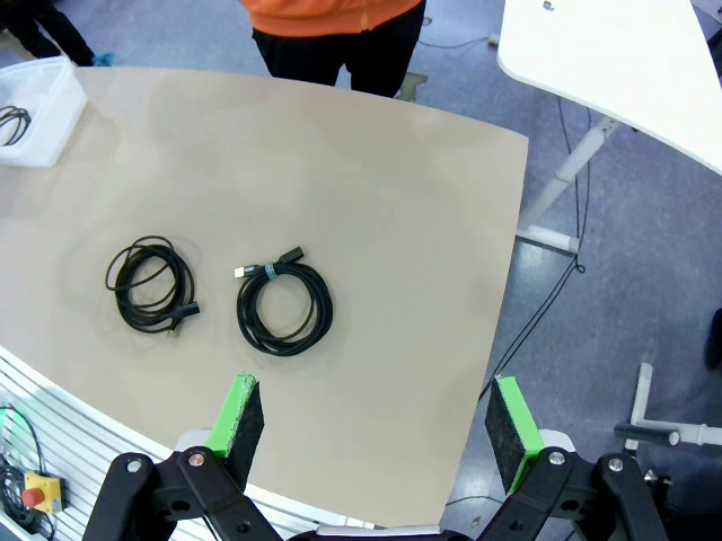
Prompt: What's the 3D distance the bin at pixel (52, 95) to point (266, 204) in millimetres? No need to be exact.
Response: 478 millimeters.

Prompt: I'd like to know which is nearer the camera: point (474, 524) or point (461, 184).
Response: Point (461, 184).

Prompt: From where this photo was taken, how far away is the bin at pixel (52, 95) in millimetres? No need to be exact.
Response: 524 millimeters.

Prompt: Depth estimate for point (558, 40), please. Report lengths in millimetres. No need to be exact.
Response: 658 millimeters.

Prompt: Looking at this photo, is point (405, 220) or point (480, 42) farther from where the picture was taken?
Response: Point (480, 42).

